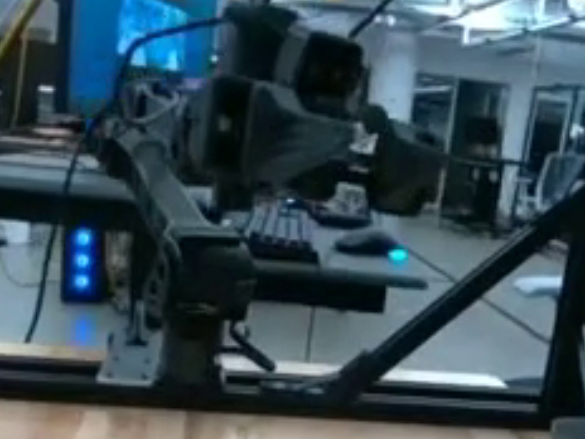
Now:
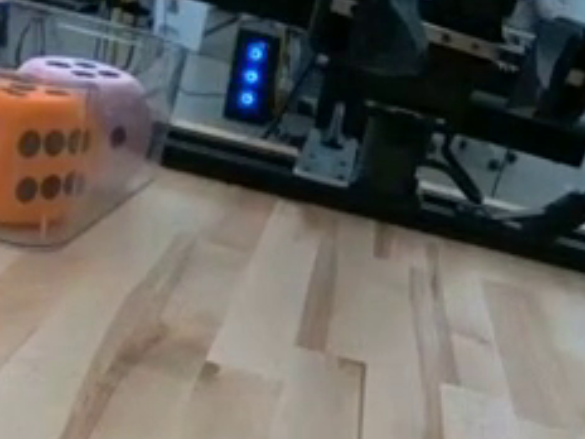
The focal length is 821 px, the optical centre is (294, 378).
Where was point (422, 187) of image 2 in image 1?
[225, 370]
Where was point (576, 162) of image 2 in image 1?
[378, 309]
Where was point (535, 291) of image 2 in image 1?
out of view
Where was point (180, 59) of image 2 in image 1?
out of view
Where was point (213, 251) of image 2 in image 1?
out of view
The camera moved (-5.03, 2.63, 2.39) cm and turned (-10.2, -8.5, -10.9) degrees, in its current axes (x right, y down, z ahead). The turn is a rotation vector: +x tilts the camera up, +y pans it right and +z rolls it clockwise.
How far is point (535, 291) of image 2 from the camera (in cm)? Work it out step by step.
Same point in image 1: out of view, so can't triangulate
Depth by eye ~ 65.1 cm
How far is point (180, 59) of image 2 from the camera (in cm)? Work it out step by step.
Same point in image 1: out of view, so can't triangulate
Depth by eye ~ 67.3 cm
